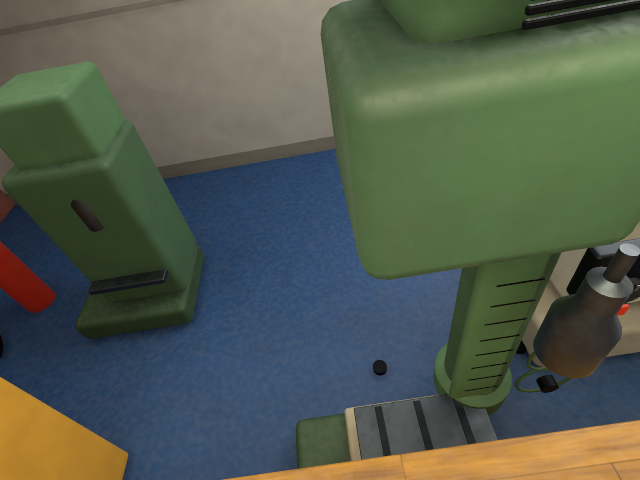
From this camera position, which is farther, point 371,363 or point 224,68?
point 224,68

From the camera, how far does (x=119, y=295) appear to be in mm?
3090

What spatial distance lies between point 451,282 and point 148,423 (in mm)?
2511

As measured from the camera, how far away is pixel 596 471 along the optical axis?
1.376m

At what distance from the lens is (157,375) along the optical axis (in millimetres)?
2875

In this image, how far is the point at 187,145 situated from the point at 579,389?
445.6cm

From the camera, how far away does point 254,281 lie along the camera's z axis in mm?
3402

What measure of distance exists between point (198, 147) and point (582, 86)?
454.8 cm

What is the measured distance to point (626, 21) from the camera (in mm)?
570

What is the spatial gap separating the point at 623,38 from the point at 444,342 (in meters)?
2.461

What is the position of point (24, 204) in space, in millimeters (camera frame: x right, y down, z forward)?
(-1887, -227, 2391)

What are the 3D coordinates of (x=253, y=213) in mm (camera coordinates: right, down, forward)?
(-727, -290, 4093)

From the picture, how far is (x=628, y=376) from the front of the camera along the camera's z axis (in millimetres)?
2388

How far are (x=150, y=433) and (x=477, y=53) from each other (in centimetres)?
292.8

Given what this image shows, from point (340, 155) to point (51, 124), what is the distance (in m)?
2.037

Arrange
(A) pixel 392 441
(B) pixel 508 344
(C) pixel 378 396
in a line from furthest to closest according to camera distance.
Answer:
1. (C) pixel 378 396
2. (A) pixel 392 441
3. (B) pixel 508 344

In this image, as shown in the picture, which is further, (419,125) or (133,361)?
(133,361)

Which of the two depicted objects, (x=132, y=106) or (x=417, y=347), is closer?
(x=417, y=347)

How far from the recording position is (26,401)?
178.8 centimetres

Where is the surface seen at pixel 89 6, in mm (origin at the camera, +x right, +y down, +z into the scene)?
(-2151, -2179, 3495)

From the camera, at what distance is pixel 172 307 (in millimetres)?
3043

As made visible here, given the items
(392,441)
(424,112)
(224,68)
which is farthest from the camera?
(224,68)

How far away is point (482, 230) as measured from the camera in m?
0.755
